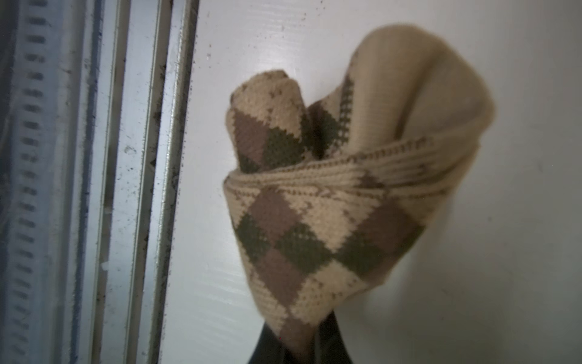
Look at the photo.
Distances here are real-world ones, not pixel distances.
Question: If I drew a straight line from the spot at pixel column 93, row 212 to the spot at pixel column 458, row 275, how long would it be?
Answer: Approximately 22.9 cm.

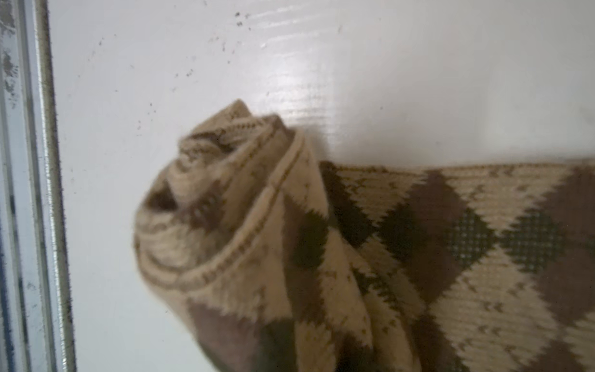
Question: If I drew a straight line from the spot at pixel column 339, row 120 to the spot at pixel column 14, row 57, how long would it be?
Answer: Approximately 19.7 cm.

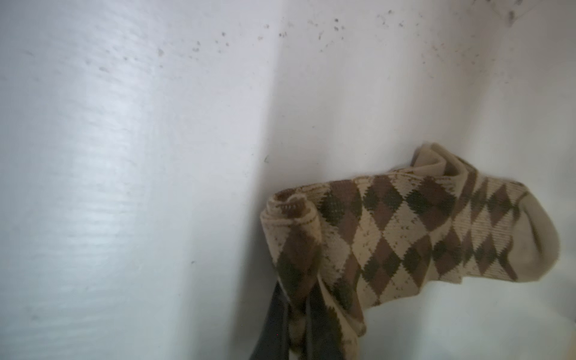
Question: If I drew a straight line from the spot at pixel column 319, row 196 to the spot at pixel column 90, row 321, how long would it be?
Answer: Approximately 10.2 cm.

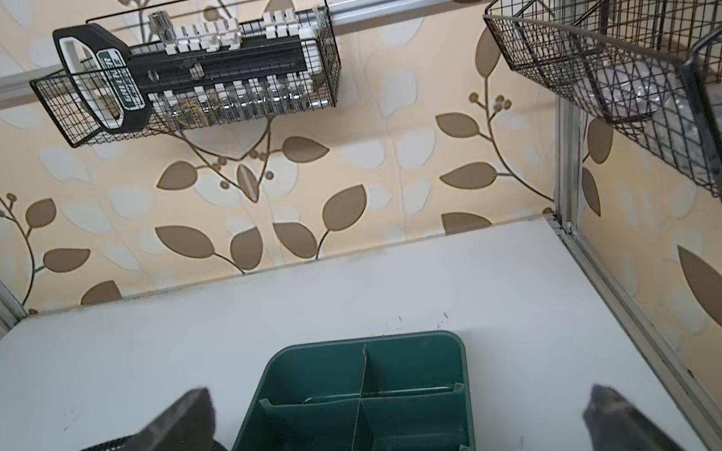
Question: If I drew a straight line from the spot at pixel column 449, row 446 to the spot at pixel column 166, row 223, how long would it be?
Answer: Approximately 65.2 cm.

